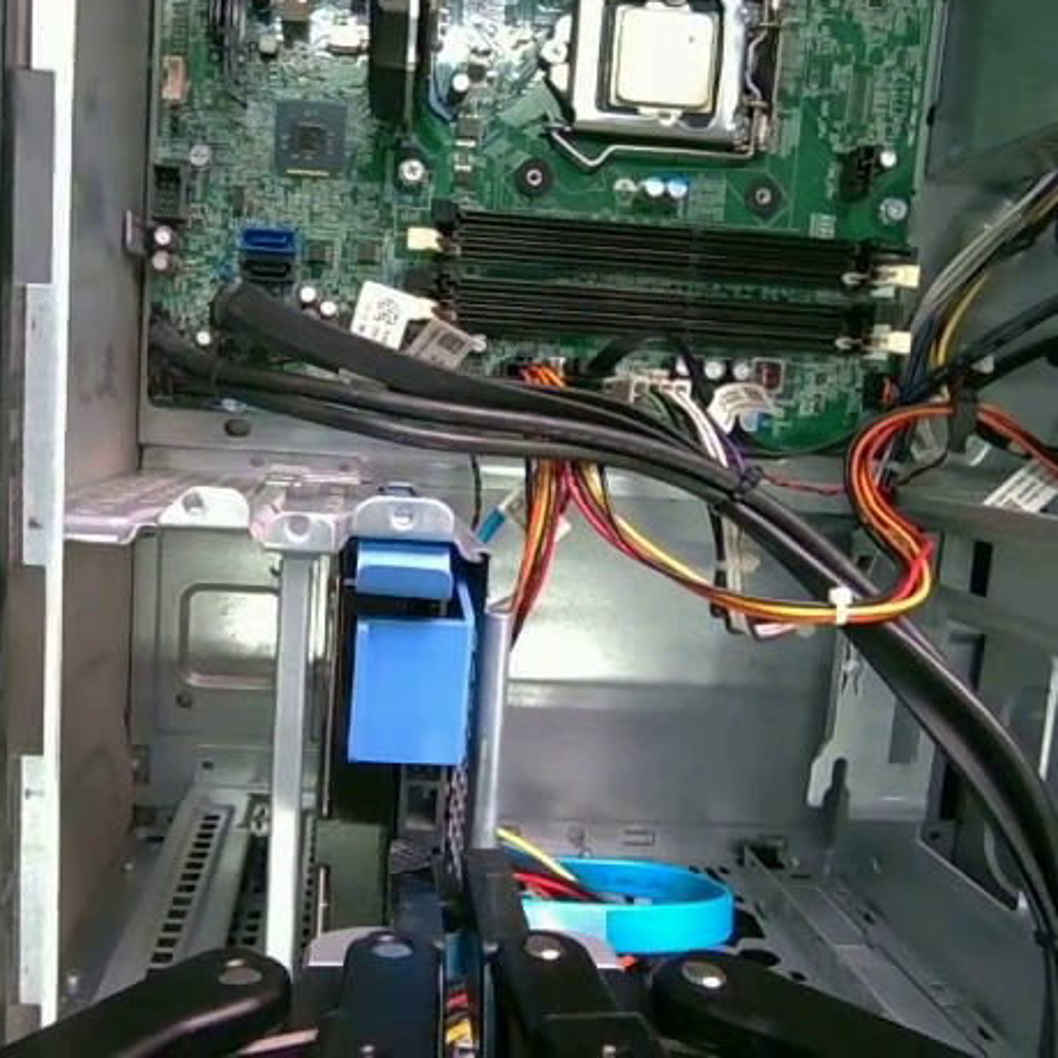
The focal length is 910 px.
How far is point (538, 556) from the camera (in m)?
0.25
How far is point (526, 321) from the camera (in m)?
0.29
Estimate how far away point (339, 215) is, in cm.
28.9
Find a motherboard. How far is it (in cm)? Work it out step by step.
Pixel: (499, 160)
Edges: (151, 166), (910, 203)
Size in the image = √((910 - 151)² + (203 - 166)²) = 760 px
Actual size ≈ 24.4 cm
Depth = focal length · actual size / size in the image = 910 · 24.4 / 760 = 29.2 cm
